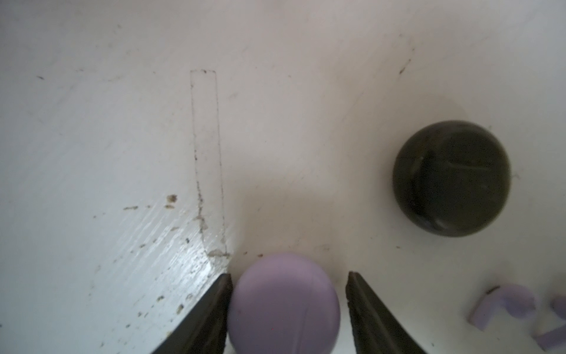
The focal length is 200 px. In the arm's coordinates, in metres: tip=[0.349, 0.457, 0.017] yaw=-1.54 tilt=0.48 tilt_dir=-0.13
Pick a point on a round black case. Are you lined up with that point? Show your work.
Round black case: at (452, 178)
Going straight down, the gripper lands at: (288, 284)
Gap right in the picture ≈ 0.070 m
Gap up in the picture ≈ 0.048 m
Picture right, in the arm's axes = (cos(yaw), sin(yaw)) = (cos(-1.54), sin(-1.54)) = (0.031, -1.000)
Picture up, in the arm's axes = (-sin(yaw), cos(yaw)) = (1.000, 0.031)
Move = gap right × picture right + gap up × picture up = 0.070 × (0.031, -1.000) + 0.048 × (1.000, 0.031) = (0.050, -0.069) m
Goal = tip + move = (0.349, 0.457) + (0.050, -0.069) = (0.399, 0.388) m
Distance to move = √(0.050² + (-0.069)²) = 0.085 m
Lined up (within 0.02 m)? 0.085 ≥ 0.02, so no
